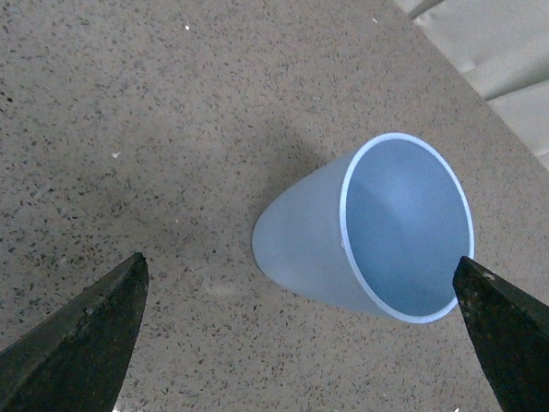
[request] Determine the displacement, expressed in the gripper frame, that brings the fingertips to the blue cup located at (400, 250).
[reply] Right 6.1 cm / down 5.1 cm / forward 7.4 cm.
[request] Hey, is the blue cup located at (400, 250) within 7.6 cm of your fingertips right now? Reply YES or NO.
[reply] NO.
